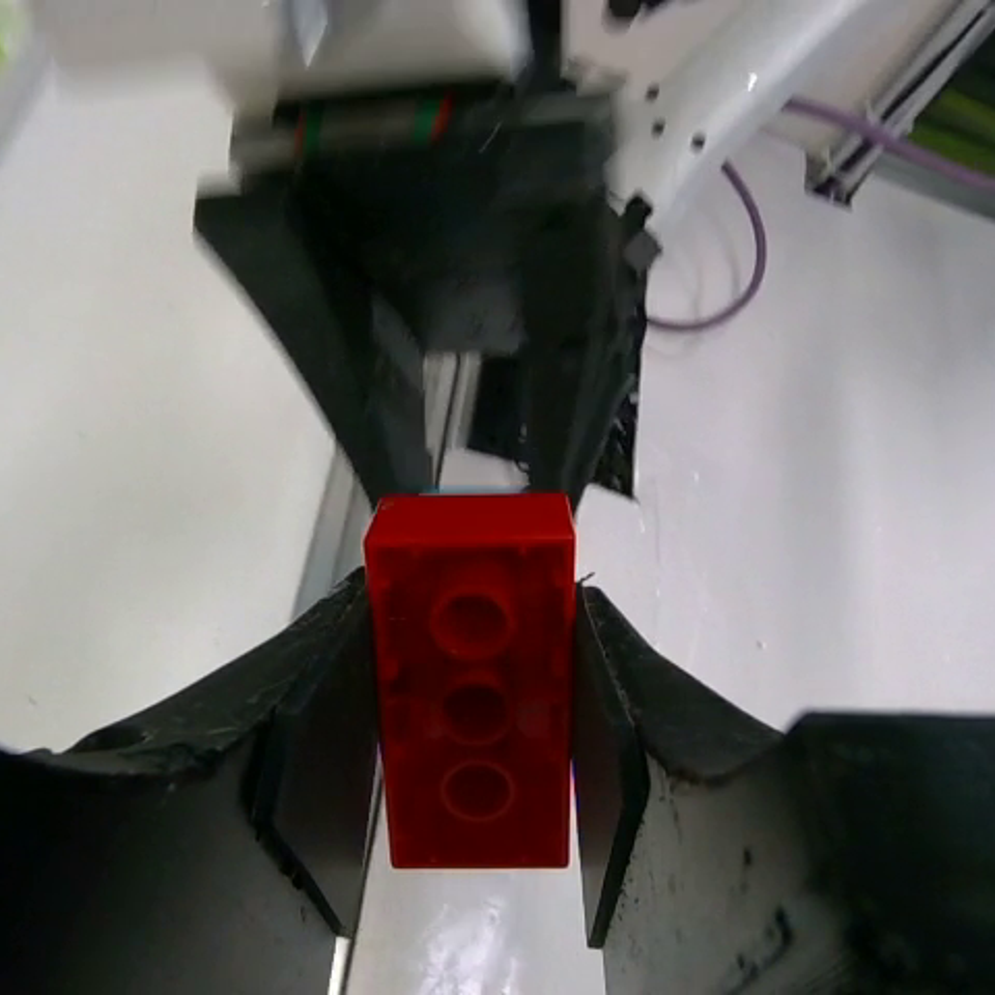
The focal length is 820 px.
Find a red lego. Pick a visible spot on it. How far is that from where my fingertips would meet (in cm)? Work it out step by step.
Where the fingertips would meet: at (476, 596), depth ≈ 14.9 cm
Red lego: at (469, 685), depth ≈ 12.9 cm
Ahead = object depth - fingertip depth = 12.9 - 14.9 = -2.0 cm
Right of the fingertips ≈ 0.0 cm
Down from the fingertips ≈ 1.2 cm
Straight-line distance = √(ahead² + right² + down²) = √((-2.0)² + 0.0² + 1.2²) = 2.3 cm
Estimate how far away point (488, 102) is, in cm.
15.3
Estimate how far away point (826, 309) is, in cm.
66.8
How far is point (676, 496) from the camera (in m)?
0.552
